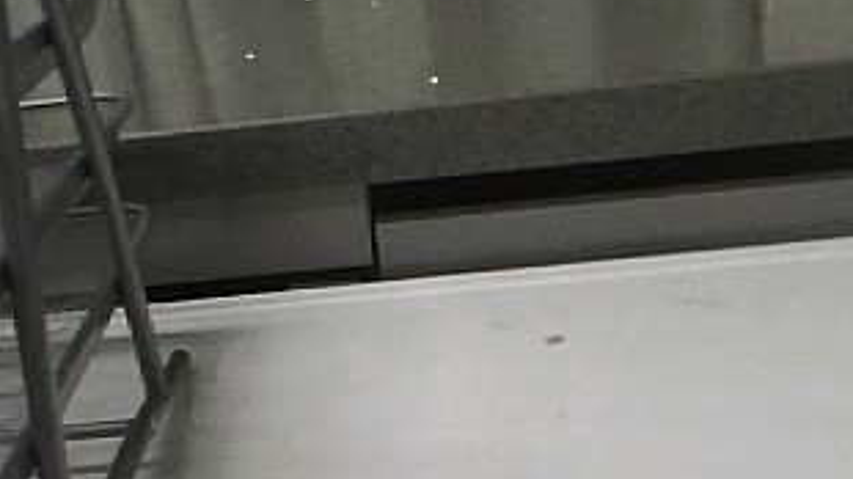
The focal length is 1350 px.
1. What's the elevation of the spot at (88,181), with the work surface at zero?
Roughly 0.123 meters.
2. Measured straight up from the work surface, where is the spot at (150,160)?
Roughly 0.080 meters.
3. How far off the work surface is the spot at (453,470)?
Roughly 0.000 meters.
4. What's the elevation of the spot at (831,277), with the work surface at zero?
Roughly 0.000 meters.
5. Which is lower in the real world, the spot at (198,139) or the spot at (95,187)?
The spot at (198,139).
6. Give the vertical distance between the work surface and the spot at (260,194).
Roughly 0.055 meters.
